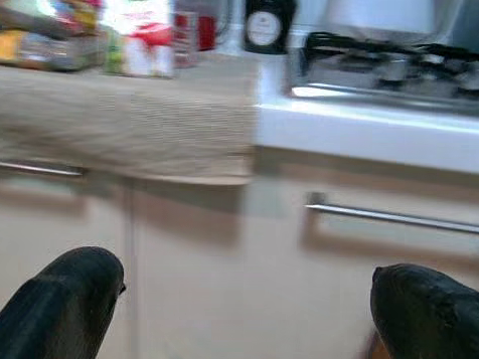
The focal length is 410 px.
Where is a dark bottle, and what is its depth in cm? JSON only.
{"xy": [268, 15], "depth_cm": 68.5}
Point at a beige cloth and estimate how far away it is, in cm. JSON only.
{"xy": [183, 129], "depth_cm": 36.7}
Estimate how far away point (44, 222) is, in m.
0.479
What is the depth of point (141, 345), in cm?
55.3
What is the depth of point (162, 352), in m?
0.552
